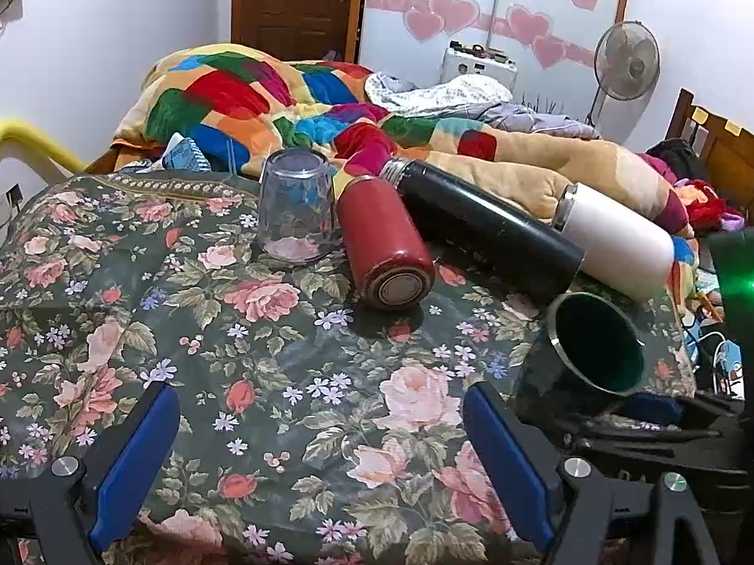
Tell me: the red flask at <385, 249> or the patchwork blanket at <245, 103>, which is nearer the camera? The red flask.
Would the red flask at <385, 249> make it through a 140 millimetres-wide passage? Yep.
